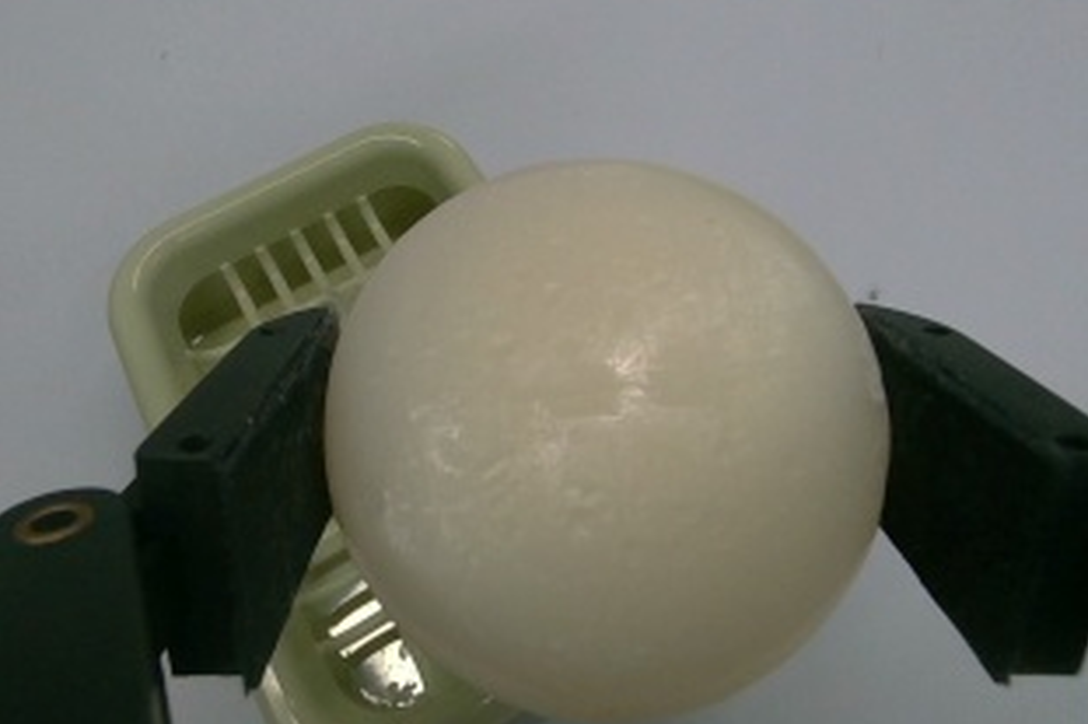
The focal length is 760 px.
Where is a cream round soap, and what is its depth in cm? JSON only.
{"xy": [610, 431], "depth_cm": 7.2}
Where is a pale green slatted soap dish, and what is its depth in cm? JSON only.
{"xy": [274, 250], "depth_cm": 17.6}
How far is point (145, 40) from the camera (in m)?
0.232
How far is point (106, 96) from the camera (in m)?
0.223
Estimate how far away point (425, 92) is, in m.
0.220
